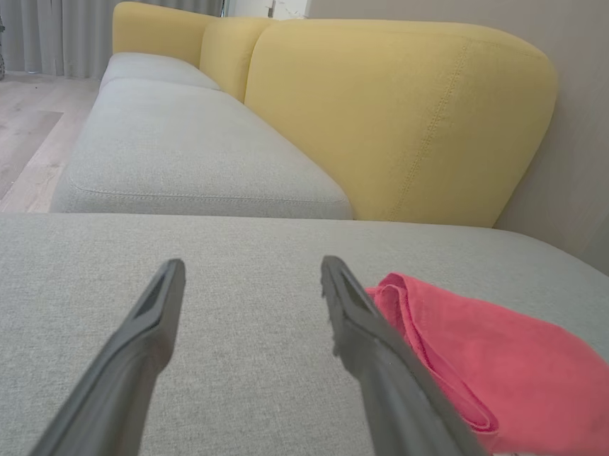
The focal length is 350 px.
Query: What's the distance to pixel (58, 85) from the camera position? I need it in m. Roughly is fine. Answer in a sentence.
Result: The estimated depth of pixel (58, 85) from the camera is 2.53 m.
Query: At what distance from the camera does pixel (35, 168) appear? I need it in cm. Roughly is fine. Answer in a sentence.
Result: The z-distance from the camera to pixel (35, 168) is 120 cm.
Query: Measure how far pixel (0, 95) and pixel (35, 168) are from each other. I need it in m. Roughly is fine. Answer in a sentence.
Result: From pixel (0, 95) to pixel (35, 168) it is 1.37 m.
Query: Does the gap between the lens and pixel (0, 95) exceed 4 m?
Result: No
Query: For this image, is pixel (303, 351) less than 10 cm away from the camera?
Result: No
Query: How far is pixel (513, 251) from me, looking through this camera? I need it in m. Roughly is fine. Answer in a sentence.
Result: The distance between the lens and pixel (513, 251) is 0.57 m.
